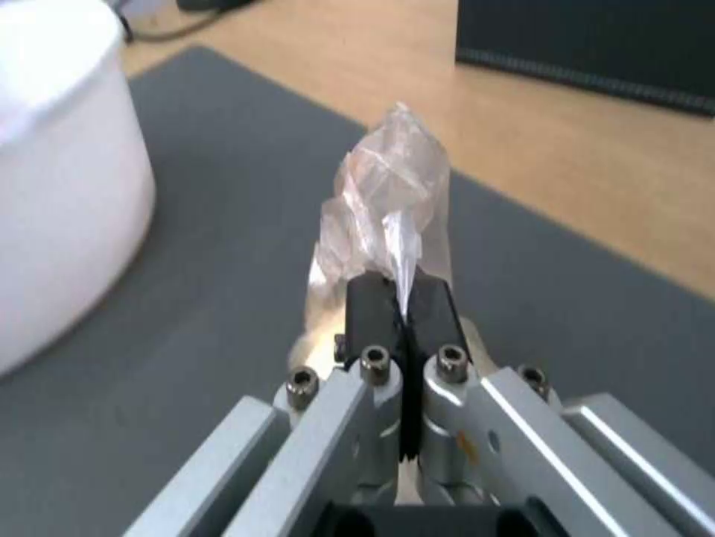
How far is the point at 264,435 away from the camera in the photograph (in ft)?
0.24

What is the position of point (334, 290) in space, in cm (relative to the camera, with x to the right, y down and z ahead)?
(-1.0, 0.6, 13.4)

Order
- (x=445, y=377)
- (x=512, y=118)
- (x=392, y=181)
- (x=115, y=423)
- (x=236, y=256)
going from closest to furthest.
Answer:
(x=445, y=377) → (x=392, y=181) → (x=115, y=423) → (x=236, y=256) → (x=512, y=118)

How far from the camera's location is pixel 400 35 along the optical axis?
0.39 meters

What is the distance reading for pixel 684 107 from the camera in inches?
10.10

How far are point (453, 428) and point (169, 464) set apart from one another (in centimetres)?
13.7

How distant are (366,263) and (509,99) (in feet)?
0.75

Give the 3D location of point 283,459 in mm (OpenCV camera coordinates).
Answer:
(-14, 25, 63)

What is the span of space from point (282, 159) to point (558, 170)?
0.643 ft

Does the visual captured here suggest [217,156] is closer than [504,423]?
No

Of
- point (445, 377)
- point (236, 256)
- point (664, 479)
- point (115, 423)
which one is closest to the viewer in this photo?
point (664, 479)

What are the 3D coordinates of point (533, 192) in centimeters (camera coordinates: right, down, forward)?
(10.8, -3.6, 22.8)

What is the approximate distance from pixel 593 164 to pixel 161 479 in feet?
0.92

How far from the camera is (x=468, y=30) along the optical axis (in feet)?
1.07

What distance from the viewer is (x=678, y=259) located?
0.616 ft

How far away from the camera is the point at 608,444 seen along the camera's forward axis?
7.0 cm

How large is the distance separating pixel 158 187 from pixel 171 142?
0.166 feet

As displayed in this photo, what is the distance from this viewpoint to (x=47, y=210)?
180mm

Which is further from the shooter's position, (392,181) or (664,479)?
(392,181)

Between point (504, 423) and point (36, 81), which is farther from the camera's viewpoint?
point (36, 81)

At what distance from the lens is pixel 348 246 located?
13.3 cm

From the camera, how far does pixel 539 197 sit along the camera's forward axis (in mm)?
225

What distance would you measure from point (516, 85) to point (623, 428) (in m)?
0.28
